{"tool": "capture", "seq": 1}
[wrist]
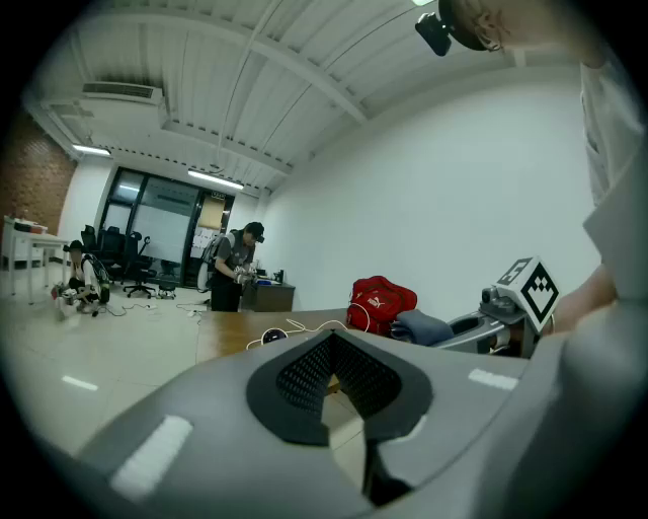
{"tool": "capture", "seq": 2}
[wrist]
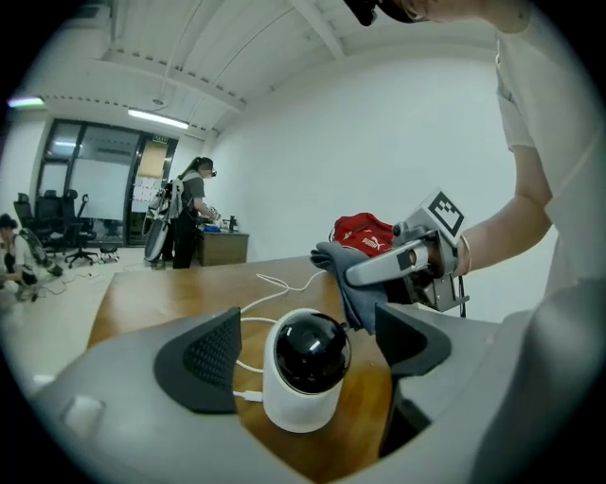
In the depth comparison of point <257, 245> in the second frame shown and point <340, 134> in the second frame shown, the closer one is point <340, 134> in the second frame shown.
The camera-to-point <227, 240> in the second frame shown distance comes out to 1.32 metres.
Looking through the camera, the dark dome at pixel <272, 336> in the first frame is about 0.36 metres away.
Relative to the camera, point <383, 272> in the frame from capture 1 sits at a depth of 1.07 metres.
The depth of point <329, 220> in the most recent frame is 0.98 metres.
